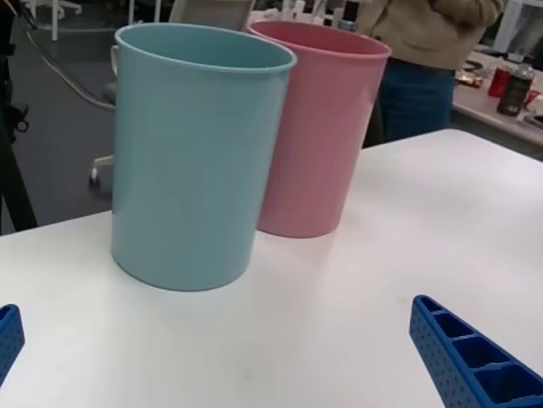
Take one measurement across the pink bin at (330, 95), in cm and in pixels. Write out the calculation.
Actual size: about 23.6 cm
Opposite edges: (320, 27), (320, 235)
Apparent size = 235 - 27 = 208 px
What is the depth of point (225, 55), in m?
0.512
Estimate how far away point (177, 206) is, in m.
0.420
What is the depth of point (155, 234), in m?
0.437
